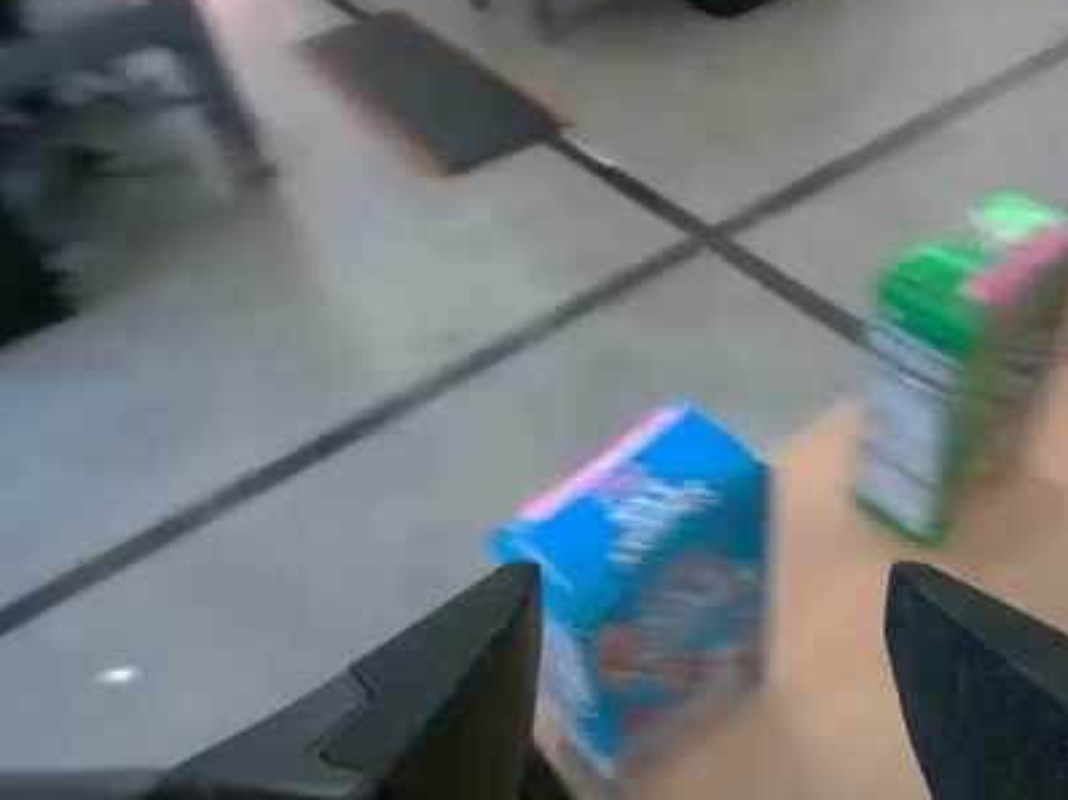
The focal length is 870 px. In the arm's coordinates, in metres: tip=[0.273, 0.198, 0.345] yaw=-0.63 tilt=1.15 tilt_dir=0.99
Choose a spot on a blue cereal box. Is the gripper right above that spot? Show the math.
Blue cereal box: at (645, 530)
Spot straight below the gripper: below the image
Offset right in the image ≈ -0.020 m
Offset up in the image ≈ 0.083 m
Image right, in the arm's axes = (cos(yaw), sin(yaw)) = (cos(-0.63), sin(-0.63)) = (0.808, -0.589)
Image up, in the arm's axes = (-sin(yaw), cos(yaw)) = (0.589, 0.808)
Move = offset right · image right + offset up · image up = -0.020 · (0.808, -0.589) + 0.083 · (0.589, 0.808) = (0.033, 0.079) m
New position = tip + move = (0.273, 0.198) + (0.033, 0.079) = (0.306, 0.277) m
Distance to move = √(0.033² + 0.079²) = 0.086 m
Lined up (within 0.02 m)? 0.086 ≥ 0.02, so no
